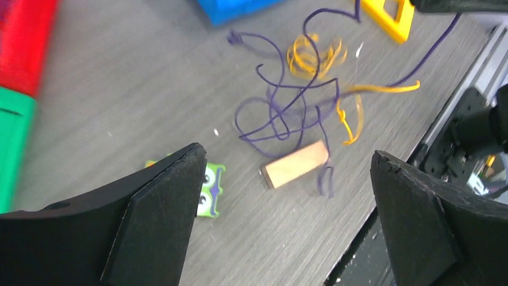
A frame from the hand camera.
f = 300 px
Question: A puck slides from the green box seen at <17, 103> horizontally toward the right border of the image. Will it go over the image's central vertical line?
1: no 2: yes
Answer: 2

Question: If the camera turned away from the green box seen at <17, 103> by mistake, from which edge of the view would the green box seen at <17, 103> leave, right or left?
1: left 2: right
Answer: 1

